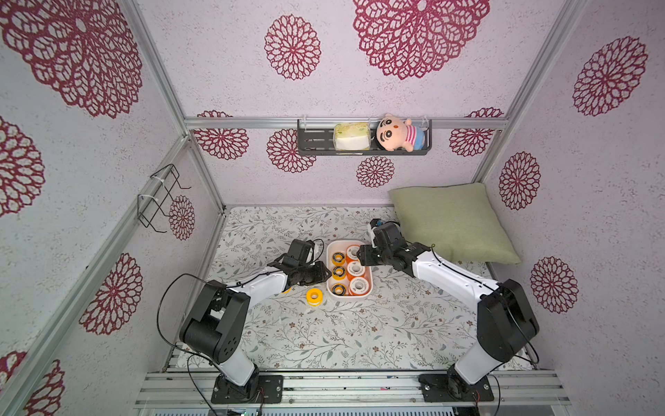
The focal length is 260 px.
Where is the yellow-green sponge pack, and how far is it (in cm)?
(347, 136), 92.4 cm
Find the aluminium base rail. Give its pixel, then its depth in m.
(517, 386), 0.773 m
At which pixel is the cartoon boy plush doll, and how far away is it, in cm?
(392, 133), 85.9 cm
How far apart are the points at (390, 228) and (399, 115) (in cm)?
50.3
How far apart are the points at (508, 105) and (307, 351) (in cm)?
110.5
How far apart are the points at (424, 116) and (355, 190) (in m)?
0.428
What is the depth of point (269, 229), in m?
1.157
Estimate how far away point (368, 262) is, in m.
0.799
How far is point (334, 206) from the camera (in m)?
1.245
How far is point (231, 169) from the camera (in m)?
1.119
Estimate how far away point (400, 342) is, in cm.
84.7
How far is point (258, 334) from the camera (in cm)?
86.1
